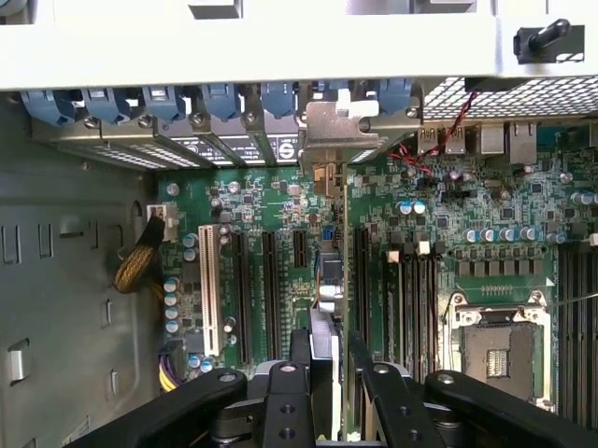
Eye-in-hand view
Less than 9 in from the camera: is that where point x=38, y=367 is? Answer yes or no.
Yes.
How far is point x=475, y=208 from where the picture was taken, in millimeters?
Measured from the camera, point x=475, y=208 is 251 mm away.
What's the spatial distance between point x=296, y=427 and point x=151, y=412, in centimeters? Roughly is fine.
The segment joining point x=296, y=427 and point x=151, y=412 has a length of 3 cm.
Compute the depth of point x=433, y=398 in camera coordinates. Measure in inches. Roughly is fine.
From where the picture was taken, point x=433, y=398 is about 4 in away.
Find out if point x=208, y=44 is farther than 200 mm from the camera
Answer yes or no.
No.
